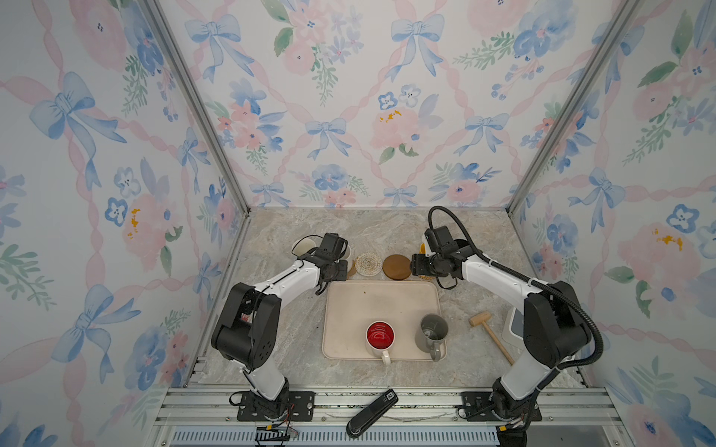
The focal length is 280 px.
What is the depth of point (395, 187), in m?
1.185
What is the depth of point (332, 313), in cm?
92.3
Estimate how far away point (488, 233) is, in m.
1.149
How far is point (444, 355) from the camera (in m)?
0.831
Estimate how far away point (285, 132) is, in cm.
99.2
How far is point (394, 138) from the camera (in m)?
1.010
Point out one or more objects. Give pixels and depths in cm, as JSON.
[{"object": "multicolour woven rope coaster", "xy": [367, 265], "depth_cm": 103.7}, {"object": "grey mug", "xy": [431, 329], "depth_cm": 87.4}, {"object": "red interior white mug", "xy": [380, 335], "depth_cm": 86.3}, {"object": "black handheld device", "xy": [387, 399], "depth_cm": 73.3}, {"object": "wooden mallet", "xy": [481, 317], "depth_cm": 90.1}, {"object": "beige serving tray", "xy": [403, 304], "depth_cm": 95.9}]
